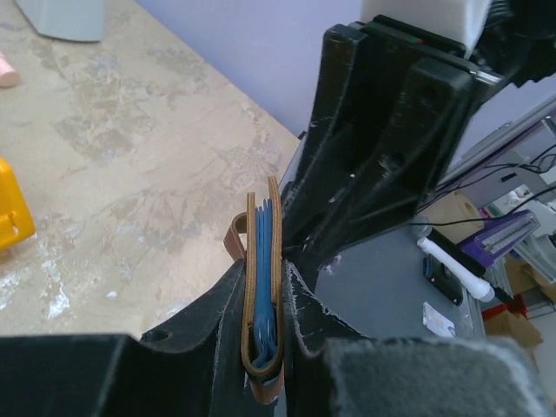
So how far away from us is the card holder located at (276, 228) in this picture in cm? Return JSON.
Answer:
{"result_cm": 13.0}
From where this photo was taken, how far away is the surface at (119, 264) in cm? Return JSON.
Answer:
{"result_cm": 37.3}
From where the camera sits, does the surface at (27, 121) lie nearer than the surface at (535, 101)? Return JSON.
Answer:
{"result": true}
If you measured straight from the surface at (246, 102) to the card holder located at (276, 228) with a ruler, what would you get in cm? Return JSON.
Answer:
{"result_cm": 64.0}
